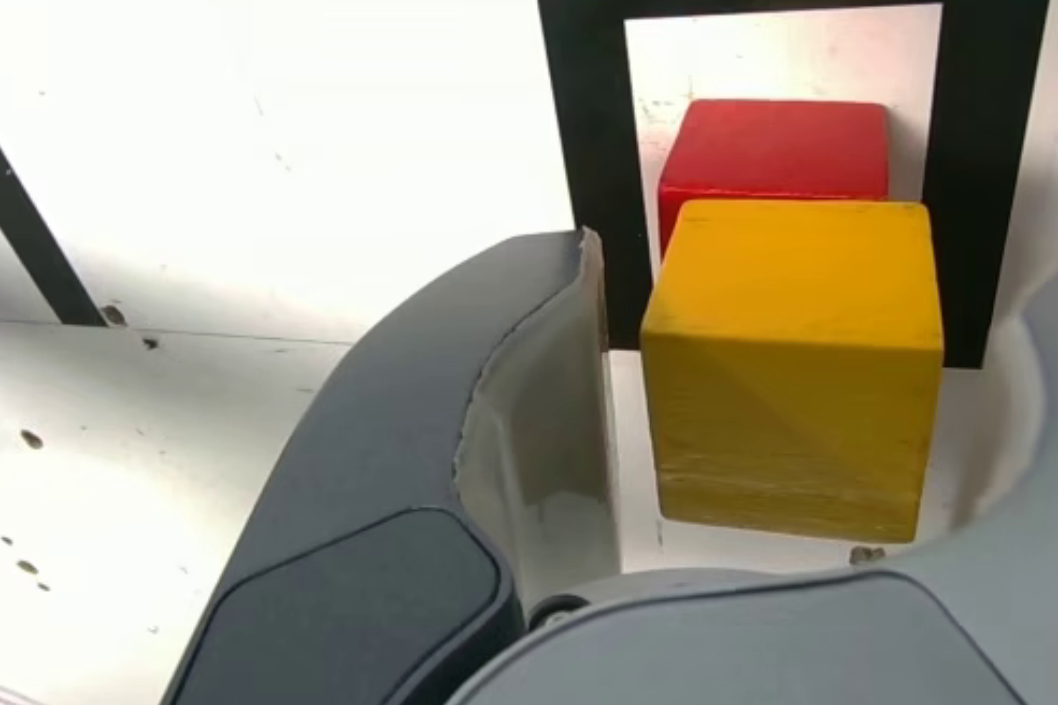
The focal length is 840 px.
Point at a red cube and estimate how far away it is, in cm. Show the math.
Pixel: (738, 149)
Opposite edges: (663, 176), (887, 176)
Size in pixels = 887 - 663 = 224 px
True size: about 3.9 cm
Distance = focal length * true size / size in pixels = 840 * 3.9 / 224 = 14.6 cm
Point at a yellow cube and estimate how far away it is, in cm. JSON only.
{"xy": [792, 332], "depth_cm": 11.2}
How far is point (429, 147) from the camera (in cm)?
20.4
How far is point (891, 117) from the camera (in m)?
0.171
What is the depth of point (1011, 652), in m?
0.055
